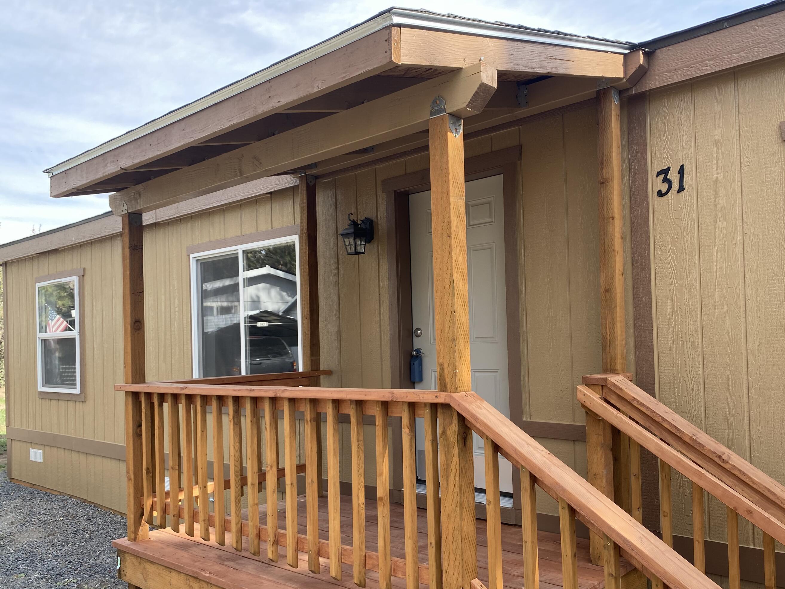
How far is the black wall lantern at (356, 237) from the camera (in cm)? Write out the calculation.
Edges: (352, 213), (352, 255)
Physical size ≈ 29.3 cm
Size in the image = 255 - 213 = 42 px
Focal length ≈ 670 px
Depth = focal length * physical size / size in the image = 670 * 29.3 / 42 = 467.4 cm
